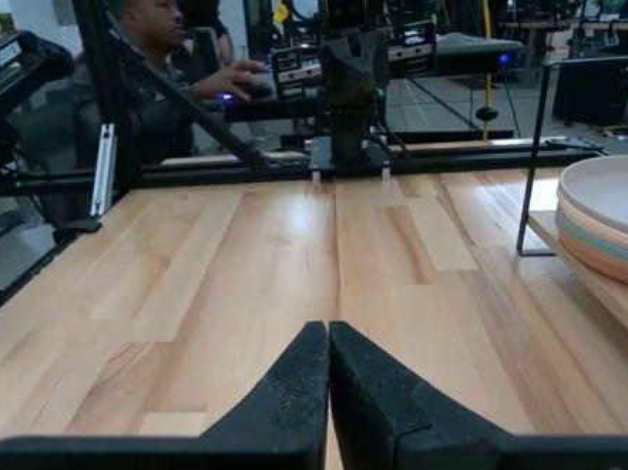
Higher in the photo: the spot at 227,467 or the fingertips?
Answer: the fingertips
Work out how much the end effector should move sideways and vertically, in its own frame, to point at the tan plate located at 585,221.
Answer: right 20.5 cm; down 3.6 cm
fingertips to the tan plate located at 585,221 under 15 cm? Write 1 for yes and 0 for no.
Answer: 0
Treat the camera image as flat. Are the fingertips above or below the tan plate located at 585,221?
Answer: below
